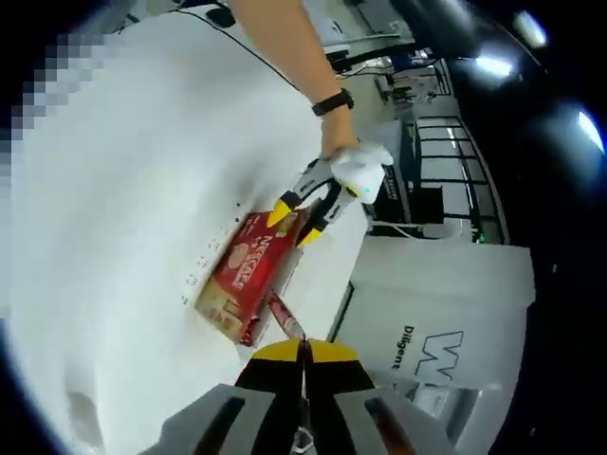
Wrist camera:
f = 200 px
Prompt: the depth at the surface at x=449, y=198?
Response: 3116 millimetres.

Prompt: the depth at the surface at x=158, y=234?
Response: 280 millimetres.

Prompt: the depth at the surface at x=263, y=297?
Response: 280 millimetres.

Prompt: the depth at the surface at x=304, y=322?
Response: 629 millimetres.

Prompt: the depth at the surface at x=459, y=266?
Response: 1902 millimetres.

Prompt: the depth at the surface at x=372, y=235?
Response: 2882 millimetres.

